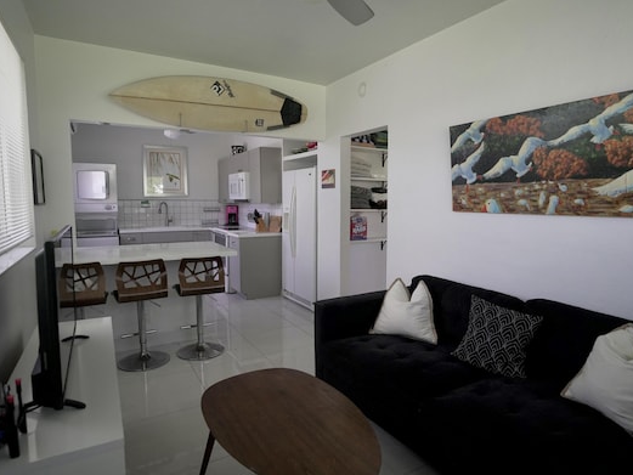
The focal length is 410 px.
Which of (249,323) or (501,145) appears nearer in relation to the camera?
(501,145)

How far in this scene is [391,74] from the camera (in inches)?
145

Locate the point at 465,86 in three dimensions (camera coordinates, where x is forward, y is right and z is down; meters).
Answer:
(2.96, 1.10, -1.11)

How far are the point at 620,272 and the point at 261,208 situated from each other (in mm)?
5217

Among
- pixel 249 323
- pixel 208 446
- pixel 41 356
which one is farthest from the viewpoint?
pixel 249 323

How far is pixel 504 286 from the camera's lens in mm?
2755

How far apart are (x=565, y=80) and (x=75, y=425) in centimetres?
291

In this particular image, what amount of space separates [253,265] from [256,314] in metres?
0.86

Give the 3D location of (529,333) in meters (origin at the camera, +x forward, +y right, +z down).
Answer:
(2.21, 1.18, 0.53)

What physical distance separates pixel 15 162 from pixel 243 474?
2.17 metres

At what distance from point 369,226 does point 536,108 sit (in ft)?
8.33

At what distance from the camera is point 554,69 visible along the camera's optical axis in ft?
7.88

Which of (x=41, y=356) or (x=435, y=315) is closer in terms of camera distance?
(x=41, y=356)

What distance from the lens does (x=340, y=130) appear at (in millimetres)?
4453

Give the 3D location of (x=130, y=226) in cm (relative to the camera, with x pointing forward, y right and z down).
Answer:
(702, -312, -18)

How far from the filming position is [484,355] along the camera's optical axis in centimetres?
229

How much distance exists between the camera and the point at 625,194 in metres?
2.07

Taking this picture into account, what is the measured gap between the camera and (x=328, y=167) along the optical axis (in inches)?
184

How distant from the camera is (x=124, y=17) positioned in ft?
10.1

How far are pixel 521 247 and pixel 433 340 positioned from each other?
2.79 feet

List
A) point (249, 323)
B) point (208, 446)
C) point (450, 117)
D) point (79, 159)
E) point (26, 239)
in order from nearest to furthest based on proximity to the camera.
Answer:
point (208, 446) < point (26, 239) < point (450, 117) < point (249, 323) < point (79, 159)

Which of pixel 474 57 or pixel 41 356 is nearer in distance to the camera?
pixel 41 356

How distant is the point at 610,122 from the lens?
6.92 feet
